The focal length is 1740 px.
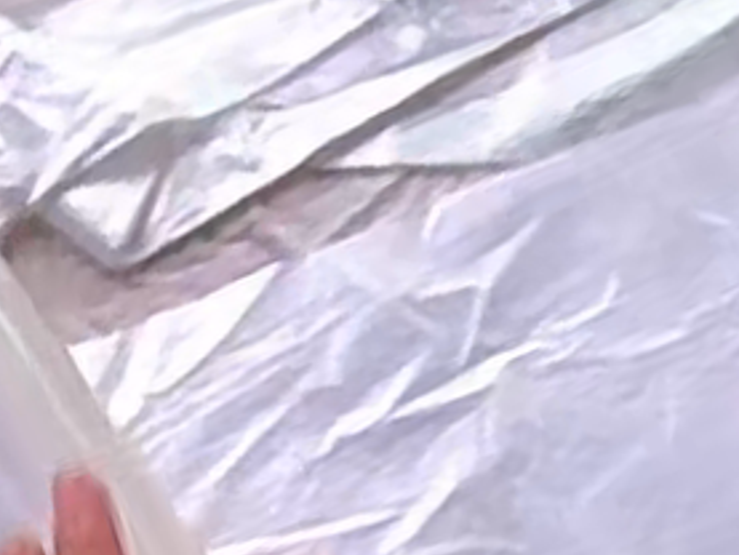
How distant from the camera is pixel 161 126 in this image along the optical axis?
0.469m

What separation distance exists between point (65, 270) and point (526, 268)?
0.392 ft

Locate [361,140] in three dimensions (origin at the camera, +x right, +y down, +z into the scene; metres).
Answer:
(-0.002, -0.038, 0.479)

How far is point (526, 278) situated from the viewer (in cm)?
45.6

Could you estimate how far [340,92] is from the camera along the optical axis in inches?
19.06

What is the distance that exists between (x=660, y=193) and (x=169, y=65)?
0.136 m

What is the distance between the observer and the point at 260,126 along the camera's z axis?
1.564ft

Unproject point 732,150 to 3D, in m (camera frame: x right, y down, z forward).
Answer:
(0.096, -0.034, 0.479)

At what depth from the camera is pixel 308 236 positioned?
1.511 ft

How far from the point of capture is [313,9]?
0.493 metres

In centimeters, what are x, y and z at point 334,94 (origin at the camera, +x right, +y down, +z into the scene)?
(-1.0, -5.1, 48.3)

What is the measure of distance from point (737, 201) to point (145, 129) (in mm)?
157

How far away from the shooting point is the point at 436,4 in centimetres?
49.8

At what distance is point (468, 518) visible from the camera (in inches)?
16.51

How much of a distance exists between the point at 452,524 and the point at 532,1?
0.535 feet

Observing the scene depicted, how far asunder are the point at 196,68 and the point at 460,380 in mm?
114

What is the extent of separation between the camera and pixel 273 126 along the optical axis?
477 millimetres
